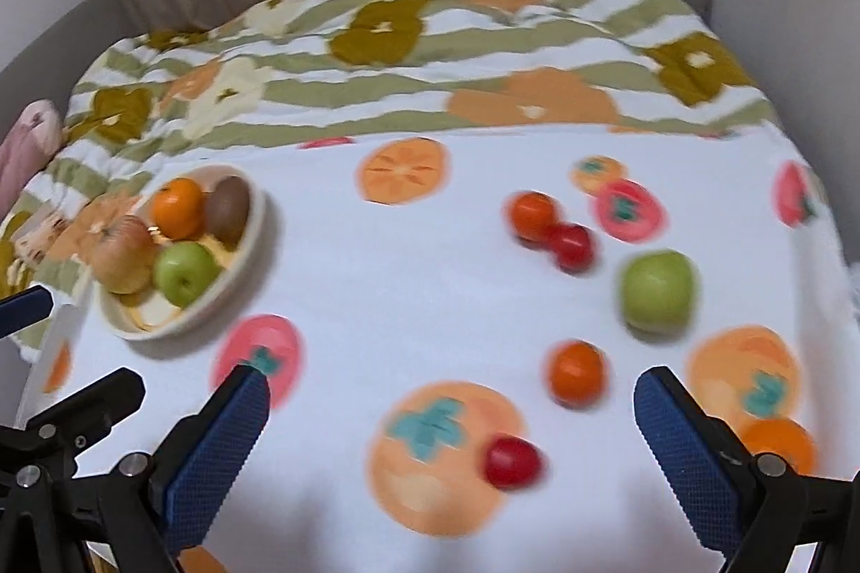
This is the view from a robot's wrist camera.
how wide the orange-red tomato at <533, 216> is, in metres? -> Something like 0.037 metres.
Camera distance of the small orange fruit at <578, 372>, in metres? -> Its depth is about 0.224 metres.
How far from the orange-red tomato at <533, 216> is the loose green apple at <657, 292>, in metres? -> Roughly 0.102 metres.
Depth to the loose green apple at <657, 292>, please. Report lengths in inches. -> Close to 9.0 inches.
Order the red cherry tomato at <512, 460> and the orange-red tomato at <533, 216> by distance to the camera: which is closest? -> The red cherry tomato is the nearer one.
